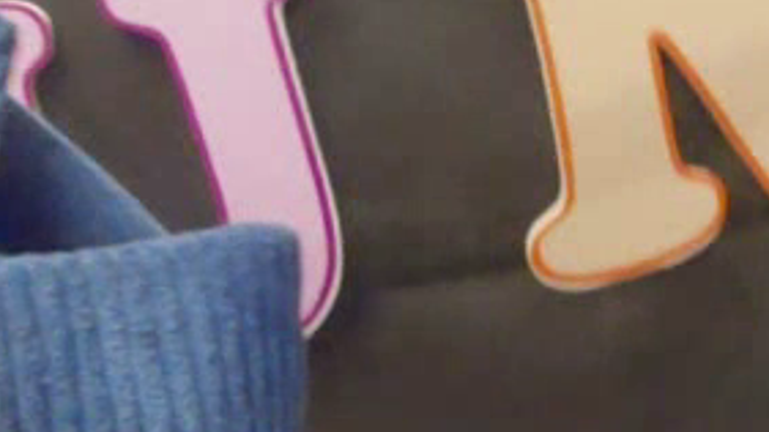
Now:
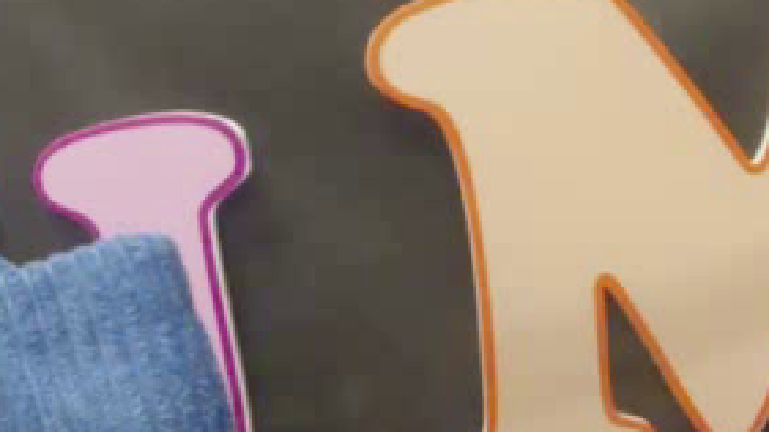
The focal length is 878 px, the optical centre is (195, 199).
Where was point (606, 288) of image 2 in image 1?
[659, 43]
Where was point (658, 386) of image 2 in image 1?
[719, 141]
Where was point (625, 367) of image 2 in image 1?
[686, 121]
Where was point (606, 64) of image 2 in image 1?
out of view
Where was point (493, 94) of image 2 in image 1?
out of view
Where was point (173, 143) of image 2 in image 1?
out of view
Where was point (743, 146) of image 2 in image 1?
out of view
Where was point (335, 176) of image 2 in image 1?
out of view
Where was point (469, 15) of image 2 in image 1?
out of view
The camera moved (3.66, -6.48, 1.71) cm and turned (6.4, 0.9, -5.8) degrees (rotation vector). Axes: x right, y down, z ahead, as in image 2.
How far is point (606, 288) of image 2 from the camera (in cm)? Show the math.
Same point in image 1: (659, 43)
Lens distortion: too large to triangulate
Estimated depth: about 38.1 cm
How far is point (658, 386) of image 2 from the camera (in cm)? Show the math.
Same point in image 1: (719, 141)
Lens distortion: too large to triangulate
Estimated depth: about 37.9 cm
